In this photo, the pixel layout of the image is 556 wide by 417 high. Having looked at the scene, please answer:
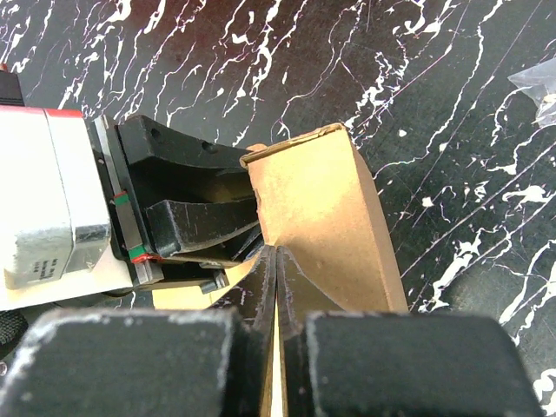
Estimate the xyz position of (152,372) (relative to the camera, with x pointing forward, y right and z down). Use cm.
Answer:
(3.1, -1.2, 1.5)

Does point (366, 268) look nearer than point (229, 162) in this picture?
Yes

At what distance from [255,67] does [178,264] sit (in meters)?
0.183

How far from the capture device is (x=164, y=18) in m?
0.328

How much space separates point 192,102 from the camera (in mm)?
300

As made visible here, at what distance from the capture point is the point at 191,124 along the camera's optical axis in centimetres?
29.7

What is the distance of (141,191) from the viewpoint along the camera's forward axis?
5.63 inches

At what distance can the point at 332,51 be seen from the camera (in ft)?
0.827

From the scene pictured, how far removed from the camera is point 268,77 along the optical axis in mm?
271

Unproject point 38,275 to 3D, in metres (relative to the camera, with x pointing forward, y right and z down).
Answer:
(0.096, -0.069, 0.018)

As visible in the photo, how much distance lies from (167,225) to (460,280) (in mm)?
169

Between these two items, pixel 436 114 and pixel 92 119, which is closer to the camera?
pixel 436 114

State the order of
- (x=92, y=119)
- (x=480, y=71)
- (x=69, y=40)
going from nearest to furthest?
(x=480, y=71) → (x=92, y=119) → (x=69, y=40)

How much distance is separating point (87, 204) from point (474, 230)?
201mm

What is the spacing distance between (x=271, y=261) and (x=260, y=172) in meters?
0.051

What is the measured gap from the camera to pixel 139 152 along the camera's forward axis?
5.63 inches

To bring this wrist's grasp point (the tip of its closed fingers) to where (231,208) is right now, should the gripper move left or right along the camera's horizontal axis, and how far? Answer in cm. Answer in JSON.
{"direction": "left", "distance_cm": 2.3}

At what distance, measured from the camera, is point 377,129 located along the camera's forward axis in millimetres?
232

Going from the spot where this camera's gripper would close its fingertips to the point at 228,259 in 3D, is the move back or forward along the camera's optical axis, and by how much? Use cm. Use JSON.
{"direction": "forward", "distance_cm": 4.3}

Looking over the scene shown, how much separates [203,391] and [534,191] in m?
0.222

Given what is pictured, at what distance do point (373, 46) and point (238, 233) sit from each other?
0.171 meters

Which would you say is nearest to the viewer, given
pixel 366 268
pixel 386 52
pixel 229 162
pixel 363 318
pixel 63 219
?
pixel 363 318

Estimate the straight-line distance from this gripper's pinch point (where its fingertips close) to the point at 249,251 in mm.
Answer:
67

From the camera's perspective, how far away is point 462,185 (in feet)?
0.677

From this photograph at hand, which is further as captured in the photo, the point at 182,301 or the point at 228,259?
the point at 182,301

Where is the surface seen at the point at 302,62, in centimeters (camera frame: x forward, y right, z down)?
(26.1, 1.6, -11.5)

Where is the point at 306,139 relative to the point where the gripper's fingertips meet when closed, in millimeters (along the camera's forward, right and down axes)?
(3, 13, -52)
